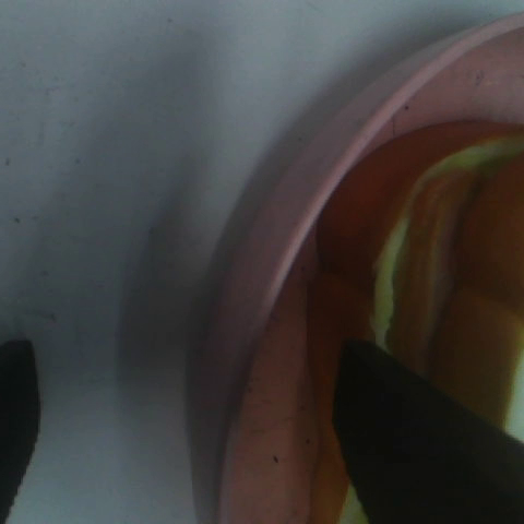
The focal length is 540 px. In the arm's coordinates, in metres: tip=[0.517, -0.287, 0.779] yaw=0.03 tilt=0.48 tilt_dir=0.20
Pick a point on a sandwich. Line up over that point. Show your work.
Sandwich: pixel (445, 273)
Spot straight below the gripper: (145, 344)
Gap right in the picture: about 0.058 m
Gap up in the picture: about 0.022 m
Picture right, in the arm's axes = (cos(yaw), sin(yaw)) = (cos(0.03), sin(0.03)) = (1.000, 0.030)
Picture up, in the arm's axes = (-sin(yaw), cos(yaw)) = (-0.030, 1.000)
Move = gap right * picture right + gap up * picture up = 0.058 * (1.000, 0.030) + 0.022 * (-0.030, 1.000) = (0.057, 0.024) m
New position = tip + move = (0.517, -0.287) + (0.057, 0.024) = (0.574, -0.263) m
Distance to move = sqrt(0.057^2 + 0.024^2) = 0.062 m
Lined up before moving (within 0.02 m)? 0.062 >= 0.02, so no
